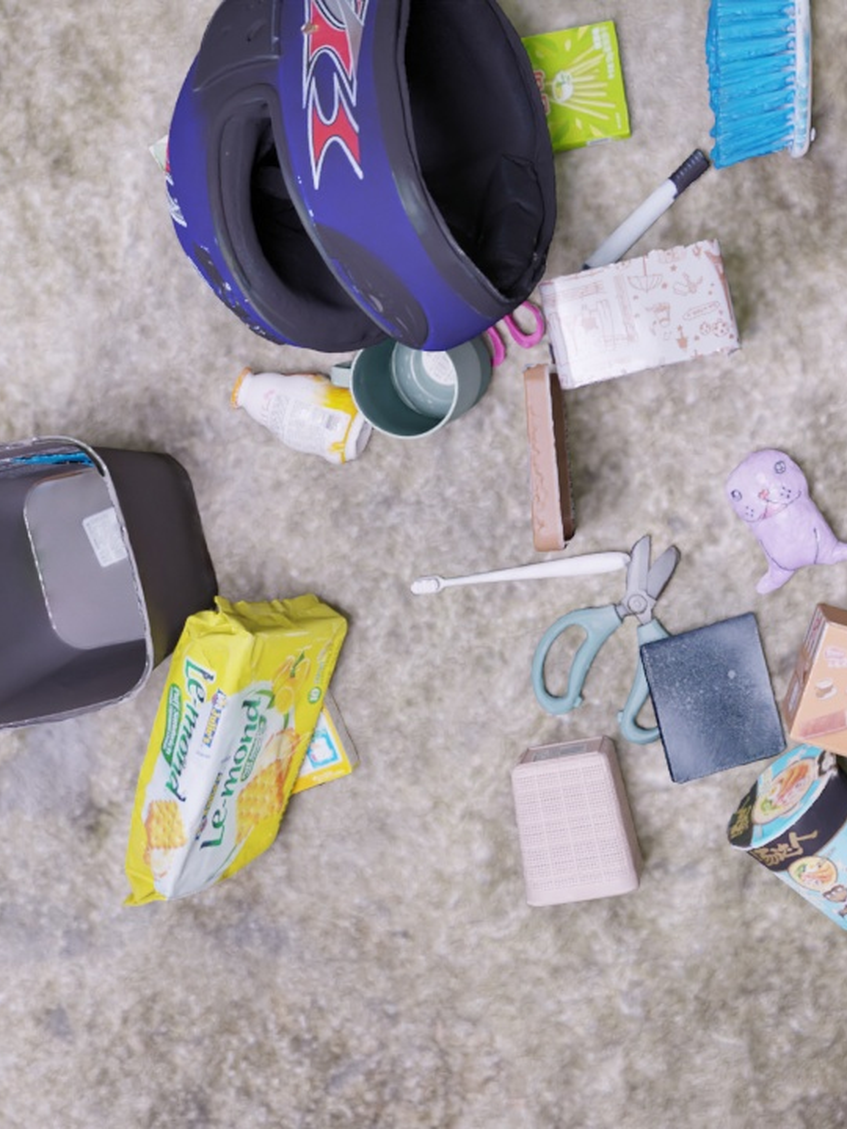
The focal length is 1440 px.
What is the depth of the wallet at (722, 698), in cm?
114.7
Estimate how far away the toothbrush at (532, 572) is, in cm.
115.6
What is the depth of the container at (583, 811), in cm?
115.0
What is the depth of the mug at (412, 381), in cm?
110.1
